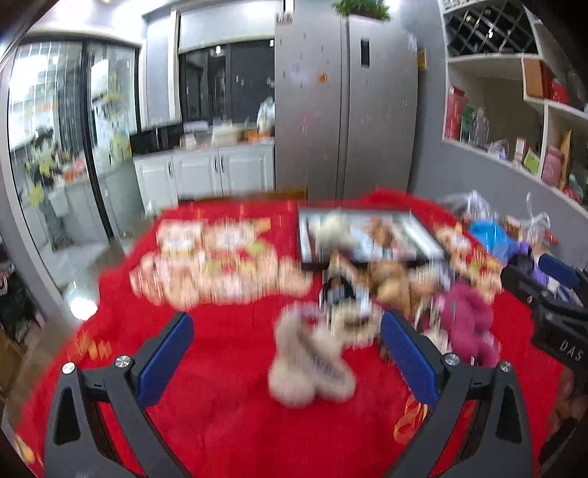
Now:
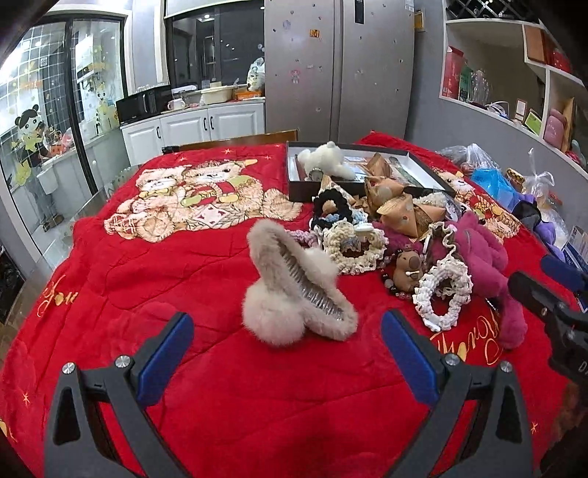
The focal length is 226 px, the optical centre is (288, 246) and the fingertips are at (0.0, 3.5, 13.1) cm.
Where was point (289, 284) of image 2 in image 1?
[305, 364]
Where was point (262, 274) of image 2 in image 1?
[285, 356]
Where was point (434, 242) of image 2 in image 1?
[424, 319]
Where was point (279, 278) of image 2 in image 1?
[297, 359]
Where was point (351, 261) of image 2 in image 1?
[352, 338]
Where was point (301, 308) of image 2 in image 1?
[312, 380]
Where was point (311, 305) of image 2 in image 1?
[319, 378]
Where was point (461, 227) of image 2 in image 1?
[449, 299]
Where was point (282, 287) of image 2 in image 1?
[299, 365]
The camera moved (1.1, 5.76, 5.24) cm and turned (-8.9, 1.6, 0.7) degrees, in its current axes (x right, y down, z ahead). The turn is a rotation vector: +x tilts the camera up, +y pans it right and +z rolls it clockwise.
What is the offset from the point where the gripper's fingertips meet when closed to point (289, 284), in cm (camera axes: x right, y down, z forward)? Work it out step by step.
In image 1: (305, 364)
Lens distortion: too large to triangulate
Estimated depth ≈ 16.5 cm
Right of the camera = (x - centre x) · depth / focal length = (289 - 288) · 16.5 / 226 = 0.1 cm
Down from the camera = (y - centre y) · depth / focal length = (284 - 246) · 16.5 / 226 = 2.8 cm
Offset = (right, down, depth) - fingertips = (0.1, 2.8, 16.5) - (0.0, 3.5, 13.1) = (0.1, -0.7, 3.4) cm
Between the fingers? no
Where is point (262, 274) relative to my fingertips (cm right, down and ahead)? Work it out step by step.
In image 1: (285, 356)
Lens distortion: too large to triangulate
Estimated depth ≈ 16.2 cm
Right of the camera = (x - centre x) · depth / focal length = (262 - 288) · 16.2 / 226 = -1.9 cm
Down from the camera = (y - centre y) · depth / focal length = (274 - 246) · 16.2 / 226 = 2.0 cm
Offset = (right, down, depth) - fingertips = (-1.9, 2.0, 16.2) - (0.0, 3.5, 13.1) = (-1.9, -1.5, 3.1) cm
Between the fingers? no
